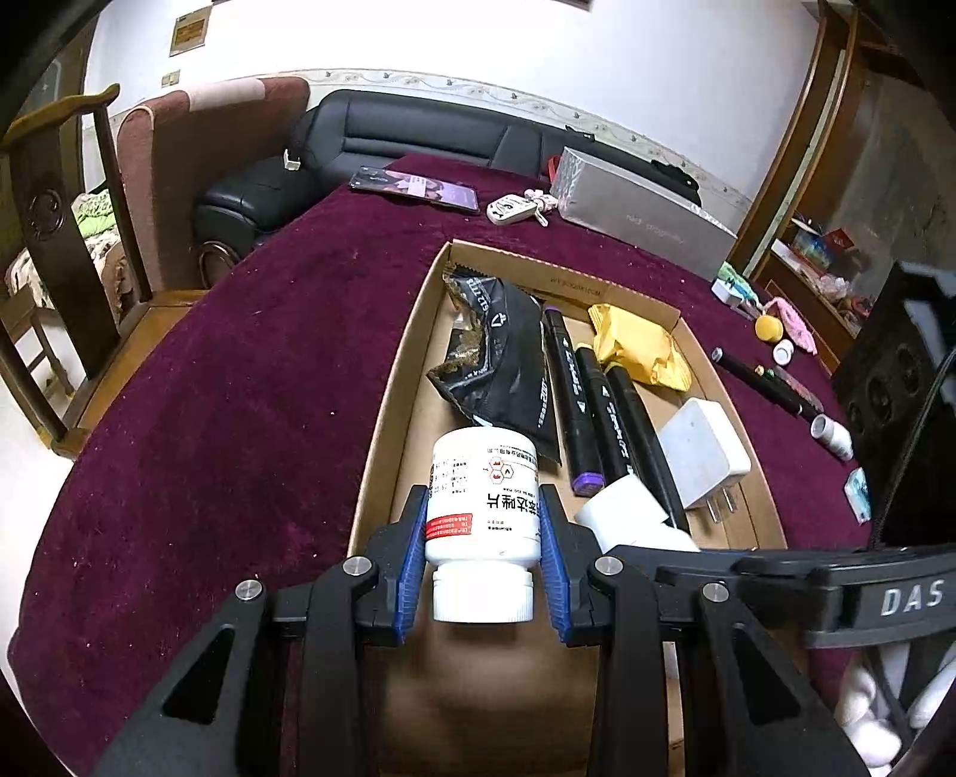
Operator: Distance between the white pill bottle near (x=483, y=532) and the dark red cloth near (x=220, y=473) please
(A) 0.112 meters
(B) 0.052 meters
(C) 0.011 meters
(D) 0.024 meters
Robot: A
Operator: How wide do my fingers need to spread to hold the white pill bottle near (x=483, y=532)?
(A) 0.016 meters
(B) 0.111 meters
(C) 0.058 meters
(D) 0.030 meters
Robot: D
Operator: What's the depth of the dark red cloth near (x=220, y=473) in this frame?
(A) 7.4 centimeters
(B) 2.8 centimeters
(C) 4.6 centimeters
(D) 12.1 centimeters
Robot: D
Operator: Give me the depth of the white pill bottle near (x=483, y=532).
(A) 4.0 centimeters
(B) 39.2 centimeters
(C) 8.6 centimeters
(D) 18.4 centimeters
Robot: C
